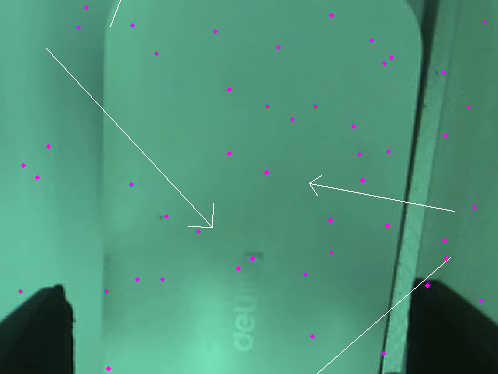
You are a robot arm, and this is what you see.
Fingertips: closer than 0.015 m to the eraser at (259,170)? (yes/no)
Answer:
No.
